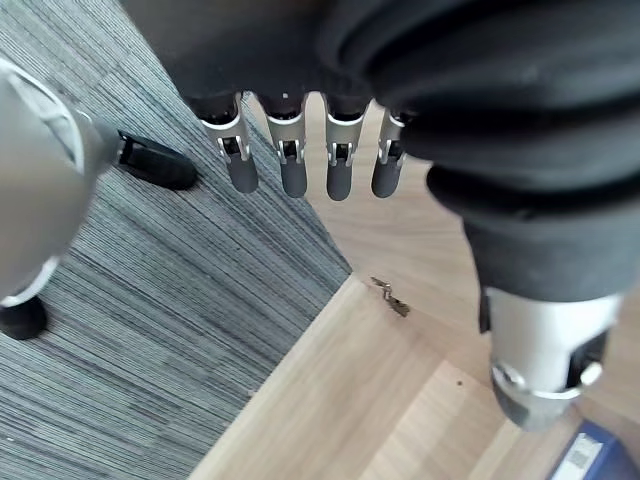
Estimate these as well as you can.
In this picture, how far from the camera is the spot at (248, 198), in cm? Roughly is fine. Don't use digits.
sixty-one centimetres
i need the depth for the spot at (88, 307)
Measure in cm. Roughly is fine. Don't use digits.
fifty-three centimetres
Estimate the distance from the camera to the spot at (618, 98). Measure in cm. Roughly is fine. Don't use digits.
three centimetres
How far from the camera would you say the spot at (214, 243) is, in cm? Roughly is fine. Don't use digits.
sixty centimetres
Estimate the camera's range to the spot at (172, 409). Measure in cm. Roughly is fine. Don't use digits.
sixty-two centimetres
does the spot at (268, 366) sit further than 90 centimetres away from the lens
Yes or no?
no
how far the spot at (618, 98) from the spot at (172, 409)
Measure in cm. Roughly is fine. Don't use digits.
seventy-seven centimetres
